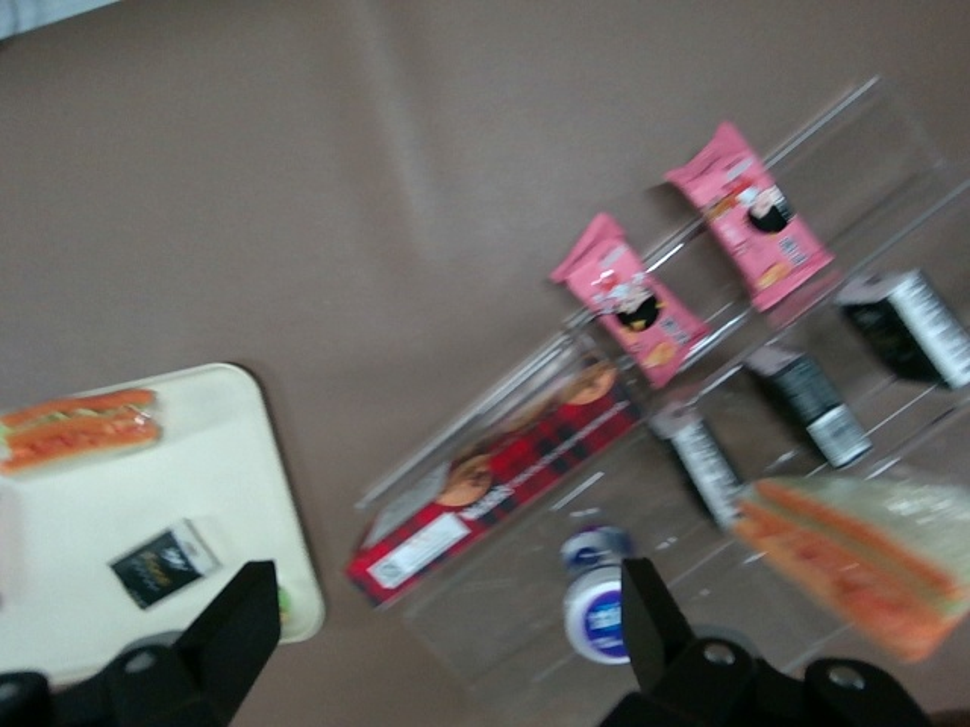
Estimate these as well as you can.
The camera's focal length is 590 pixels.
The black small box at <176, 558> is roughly 2 inches across.
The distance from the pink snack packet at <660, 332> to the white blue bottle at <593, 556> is 6 inches.
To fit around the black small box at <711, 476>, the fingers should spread 1 inch.
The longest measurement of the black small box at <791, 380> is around 3 inches.
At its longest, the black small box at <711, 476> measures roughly 3 inches.
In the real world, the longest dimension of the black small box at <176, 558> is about 3 inches.
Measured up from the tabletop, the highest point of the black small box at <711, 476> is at 6 inches.
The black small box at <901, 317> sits 13 inches from the camera.
